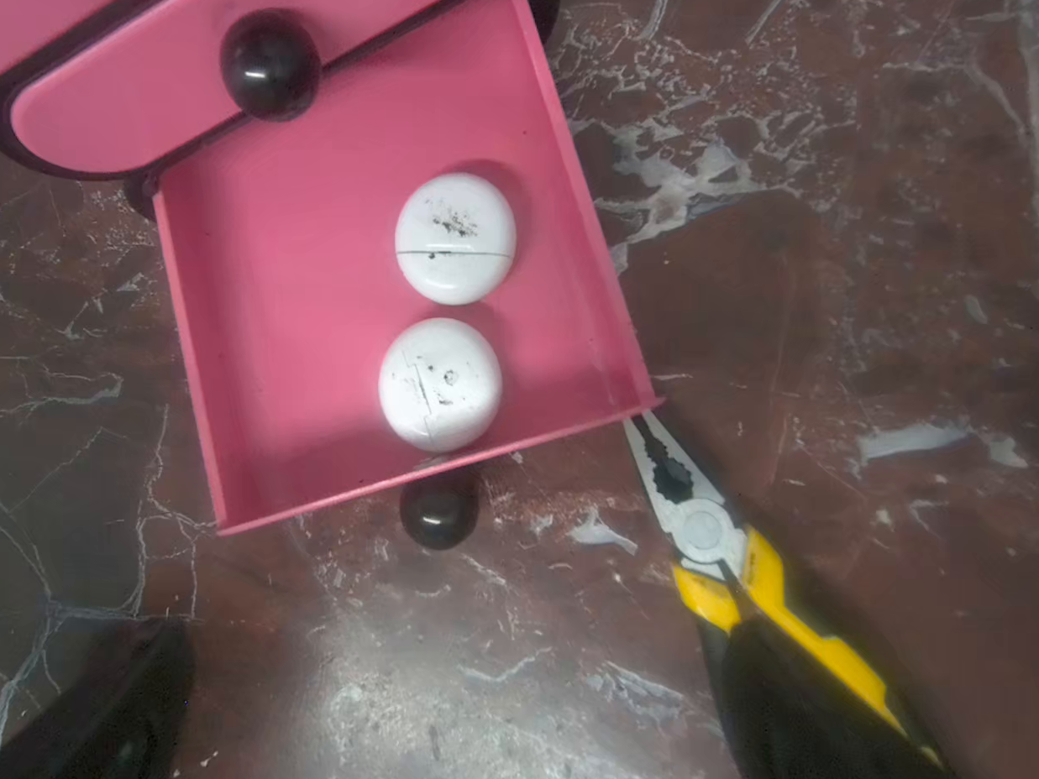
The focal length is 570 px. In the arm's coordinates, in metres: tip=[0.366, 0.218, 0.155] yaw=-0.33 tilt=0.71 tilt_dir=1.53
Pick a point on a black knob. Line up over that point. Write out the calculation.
Black knob: at (267, 49)
Spot straight below the gripper: (537, 534)
Error right in the image ≈ -0.066 m
Error up in the image ≈ 0.139 m
Image right, in the arm's axes = (cos(yaw), sin(yaw)) = (cos(-0.33), sin(-0.33)) = (0.946, -0.324)
Image up, in the arm's axes = (-sin(yaw), cos(yaw)) = (0.324, 0.946)
Move = error right × image right + error up × image up = -0.066 × (0.946, -0.324) + 0.139 × (0.324, 0.946) = (-0.017, 0.153) m
New position = tip + move = (0.366, 0.218) + (-0.017, 0.153) = (0.349, 0.371) m
Length of the move = √((-0.017)² + 0.153²) = 0.154 m
Lined up before moving (within 0.02 m)? 0.154 ≥ 0.02, so no
